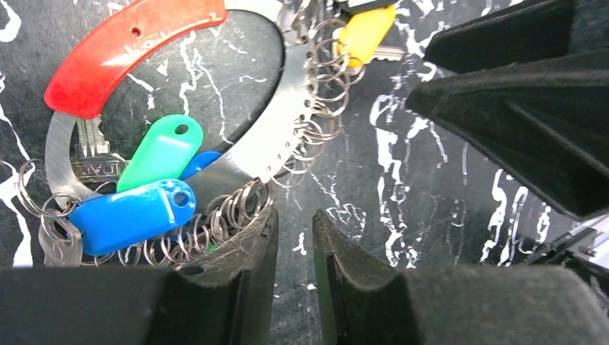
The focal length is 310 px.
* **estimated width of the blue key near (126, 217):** 21 millimeters
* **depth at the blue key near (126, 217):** 124 millimeters
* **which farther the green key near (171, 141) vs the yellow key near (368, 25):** the yellow key
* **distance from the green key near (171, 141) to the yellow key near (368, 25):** 121 millimeters
